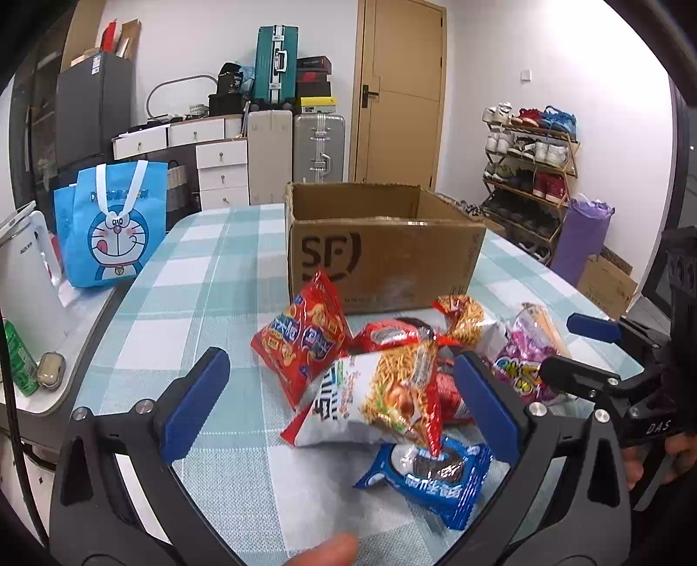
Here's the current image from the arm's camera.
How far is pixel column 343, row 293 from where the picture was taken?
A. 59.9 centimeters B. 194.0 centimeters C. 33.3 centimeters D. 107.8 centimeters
C
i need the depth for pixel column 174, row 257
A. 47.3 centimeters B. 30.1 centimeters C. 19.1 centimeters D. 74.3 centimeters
A
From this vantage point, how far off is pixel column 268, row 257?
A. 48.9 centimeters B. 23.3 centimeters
A
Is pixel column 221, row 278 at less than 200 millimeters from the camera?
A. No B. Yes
A
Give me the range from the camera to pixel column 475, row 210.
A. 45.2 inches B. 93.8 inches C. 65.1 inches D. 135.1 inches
B
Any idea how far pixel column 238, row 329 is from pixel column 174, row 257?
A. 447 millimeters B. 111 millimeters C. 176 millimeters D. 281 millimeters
D
